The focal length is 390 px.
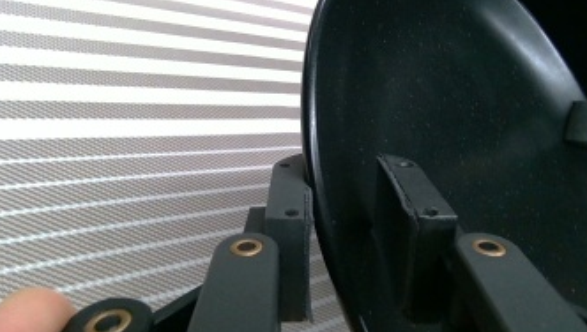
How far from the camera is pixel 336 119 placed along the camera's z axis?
113mm

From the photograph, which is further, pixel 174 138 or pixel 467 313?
pixel 174 138

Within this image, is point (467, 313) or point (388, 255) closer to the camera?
point (467, 313)

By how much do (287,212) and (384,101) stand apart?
3.29 inches

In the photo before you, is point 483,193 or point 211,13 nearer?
point 483,193

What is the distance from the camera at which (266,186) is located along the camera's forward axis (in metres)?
0.24

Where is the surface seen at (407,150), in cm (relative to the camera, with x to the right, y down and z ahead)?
(4.4, -0.6, 14.6)

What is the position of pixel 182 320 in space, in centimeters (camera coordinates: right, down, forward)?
(-1.9, 2.7, 6.8)

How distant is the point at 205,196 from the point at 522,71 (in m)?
0.19

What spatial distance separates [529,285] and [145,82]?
228 millimetres

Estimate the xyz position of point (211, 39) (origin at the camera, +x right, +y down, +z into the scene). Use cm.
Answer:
(-5.9, -9.1, 27.8)

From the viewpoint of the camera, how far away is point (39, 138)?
0.19m

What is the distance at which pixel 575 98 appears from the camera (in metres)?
0.21

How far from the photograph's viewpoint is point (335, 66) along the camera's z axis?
123 millimetres

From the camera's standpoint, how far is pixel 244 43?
0.958 ft

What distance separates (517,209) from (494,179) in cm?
1.7

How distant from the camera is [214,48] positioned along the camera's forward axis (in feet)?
0.90

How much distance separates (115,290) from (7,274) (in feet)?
0.14

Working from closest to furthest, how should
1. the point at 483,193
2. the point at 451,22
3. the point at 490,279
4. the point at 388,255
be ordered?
the point at 490,279
the point at 388,255
the point at 483,193
the point at 451,22

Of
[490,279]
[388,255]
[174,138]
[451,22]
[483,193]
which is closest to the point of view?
[490,279]

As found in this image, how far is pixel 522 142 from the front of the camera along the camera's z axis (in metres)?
0.18

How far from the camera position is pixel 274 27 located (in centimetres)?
31.8

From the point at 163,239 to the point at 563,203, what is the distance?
0.652ft
